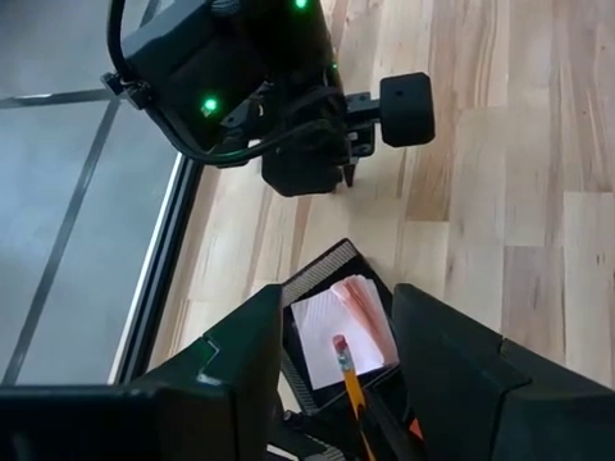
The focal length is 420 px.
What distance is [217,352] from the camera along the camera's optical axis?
0.068 metres

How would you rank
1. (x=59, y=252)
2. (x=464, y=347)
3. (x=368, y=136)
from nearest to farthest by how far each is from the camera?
(x=464, y=347) → (x=368, y=136) → (x=59, y=252)

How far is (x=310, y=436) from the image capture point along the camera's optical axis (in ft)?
0.794

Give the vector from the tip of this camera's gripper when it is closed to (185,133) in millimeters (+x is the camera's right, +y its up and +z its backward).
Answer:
(-80, 75, -129)

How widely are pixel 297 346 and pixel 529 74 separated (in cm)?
33.6

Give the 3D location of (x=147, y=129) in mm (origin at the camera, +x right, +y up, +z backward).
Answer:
(-733, 462, -1903)

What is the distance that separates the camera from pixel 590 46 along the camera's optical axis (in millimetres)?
383

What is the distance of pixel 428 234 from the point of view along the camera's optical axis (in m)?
0.372

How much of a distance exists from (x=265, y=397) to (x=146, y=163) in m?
1.910

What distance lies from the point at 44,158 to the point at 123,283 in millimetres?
971

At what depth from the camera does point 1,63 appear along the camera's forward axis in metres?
2.585

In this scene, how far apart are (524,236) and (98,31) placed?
268.7 cm

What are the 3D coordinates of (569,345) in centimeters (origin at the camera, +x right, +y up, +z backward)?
(19.5, -8.5, -30.6)

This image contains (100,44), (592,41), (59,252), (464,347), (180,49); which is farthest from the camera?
(100,44)

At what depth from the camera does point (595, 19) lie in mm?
391

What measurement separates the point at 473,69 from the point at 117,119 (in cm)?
196.4

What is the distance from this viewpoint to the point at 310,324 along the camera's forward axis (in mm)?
365

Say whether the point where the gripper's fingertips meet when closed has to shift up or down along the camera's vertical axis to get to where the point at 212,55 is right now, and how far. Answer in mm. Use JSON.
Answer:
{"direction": "up", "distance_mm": 114}

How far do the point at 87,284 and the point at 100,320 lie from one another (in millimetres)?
184

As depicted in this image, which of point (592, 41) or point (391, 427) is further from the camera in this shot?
point (592, 41)

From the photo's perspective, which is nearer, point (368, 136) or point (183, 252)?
point (368, 136)

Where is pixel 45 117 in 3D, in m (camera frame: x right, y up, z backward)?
(-1.415, 0.612, -2.224)

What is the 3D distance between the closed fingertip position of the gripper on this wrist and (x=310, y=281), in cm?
25.4

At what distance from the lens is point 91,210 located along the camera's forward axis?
6.017 feet

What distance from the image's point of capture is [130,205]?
1767 mm

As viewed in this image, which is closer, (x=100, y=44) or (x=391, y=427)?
(x=391, y=427)

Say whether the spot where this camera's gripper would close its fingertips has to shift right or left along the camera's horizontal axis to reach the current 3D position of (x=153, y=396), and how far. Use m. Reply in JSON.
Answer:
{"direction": "left", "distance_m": 0.023}
